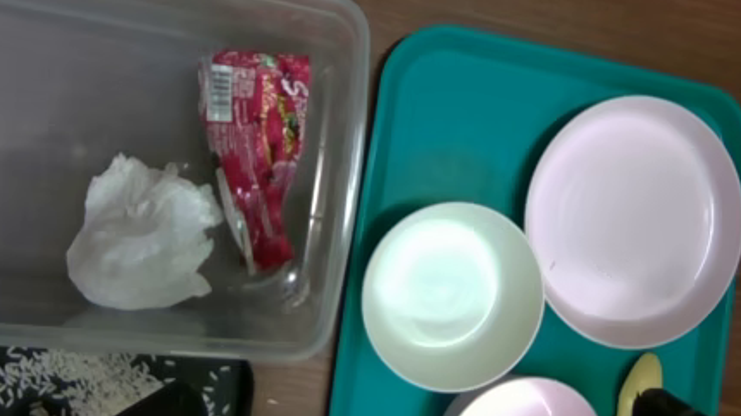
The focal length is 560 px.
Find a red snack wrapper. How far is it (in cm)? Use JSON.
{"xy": [255, 83], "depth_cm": 34.6}
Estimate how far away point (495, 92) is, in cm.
40.9
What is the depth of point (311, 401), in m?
0.385
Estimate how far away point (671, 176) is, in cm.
43.8
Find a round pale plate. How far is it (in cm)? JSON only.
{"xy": [635, 201], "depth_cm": 43.2}
